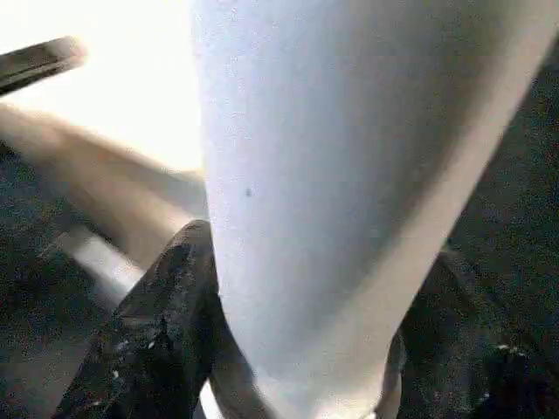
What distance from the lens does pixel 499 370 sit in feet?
0.20

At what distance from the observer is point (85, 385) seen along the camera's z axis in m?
0.05

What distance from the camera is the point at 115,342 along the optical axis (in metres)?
0.06

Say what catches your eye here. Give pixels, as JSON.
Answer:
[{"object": "tube", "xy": [349, 174]}]
